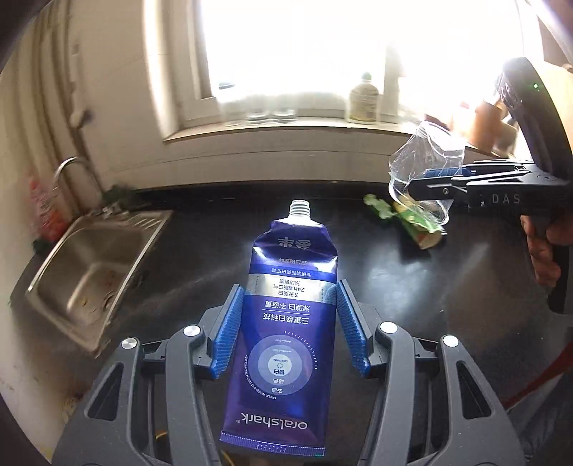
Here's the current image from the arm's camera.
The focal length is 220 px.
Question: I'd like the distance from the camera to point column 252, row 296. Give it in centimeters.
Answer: ~11 centimeters

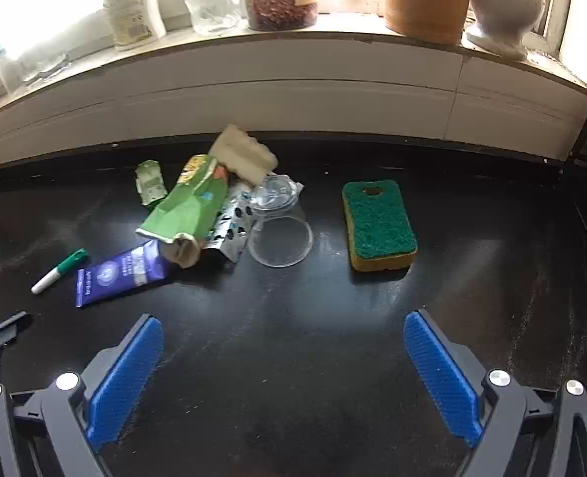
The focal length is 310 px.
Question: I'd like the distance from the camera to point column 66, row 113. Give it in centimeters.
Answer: ~36 centimeters

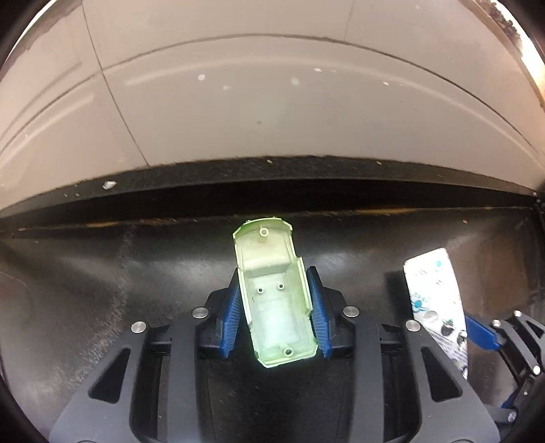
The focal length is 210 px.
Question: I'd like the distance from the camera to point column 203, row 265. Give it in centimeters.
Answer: ~13 centimeters

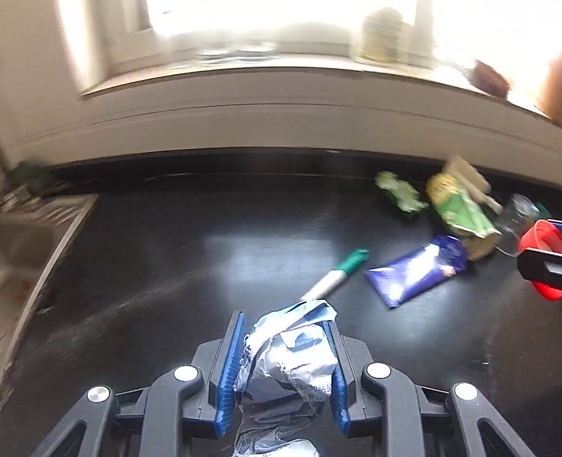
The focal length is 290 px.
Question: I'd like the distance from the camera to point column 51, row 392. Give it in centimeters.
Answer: ~21 centimeters

